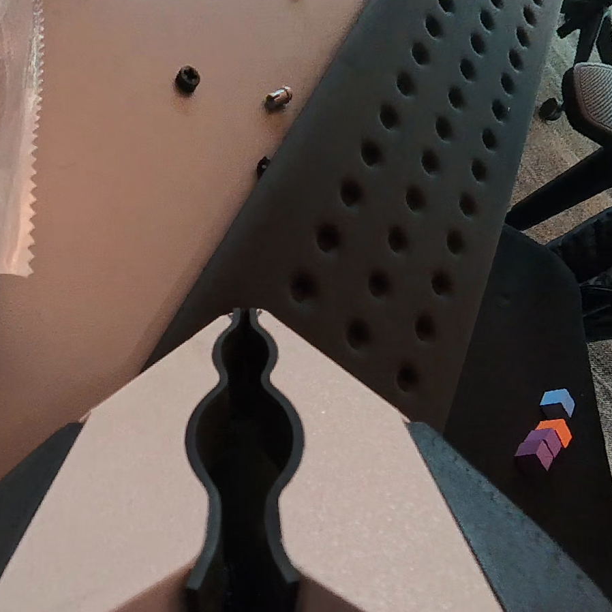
the brown table located at (157, 183)-the black perforated panel located at (454, 91) closer to camera:
The brown table.
range to the surface at (144, 385):
101 mm.
viewer distance to the surface at (372, 76):
221 mm.
the surface at (170, 142) camera range:
184 mm.
farther item, the surface at (82, 499) vs the surface at (609, 242):
The surface at (609, 242).
depth at the surface at (228, 112):
204 mm.
